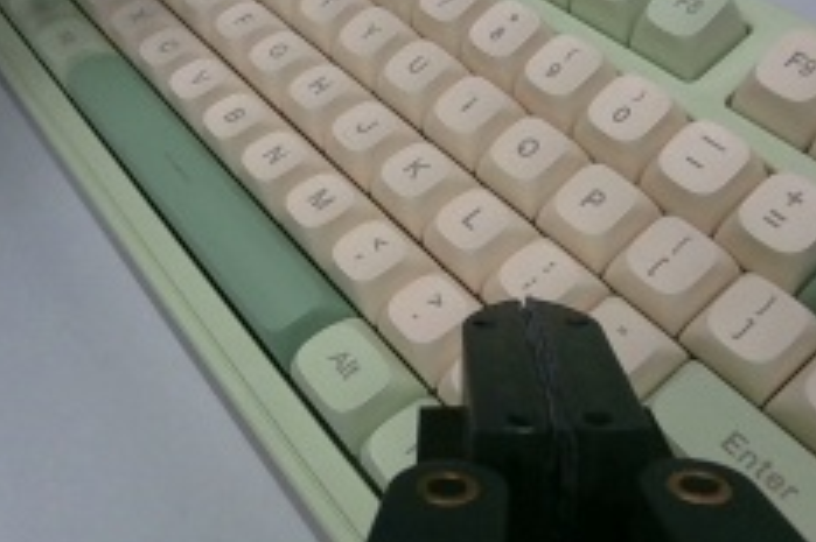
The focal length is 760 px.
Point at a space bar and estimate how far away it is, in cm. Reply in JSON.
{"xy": [285, 302], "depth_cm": 15.0}
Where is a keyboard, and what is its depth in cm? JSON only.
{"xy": [404, 110], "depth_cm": 17.3}
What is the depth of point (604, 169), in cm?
14.8
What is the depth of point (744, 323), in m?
0.126
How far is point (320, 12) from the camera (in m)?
0.191
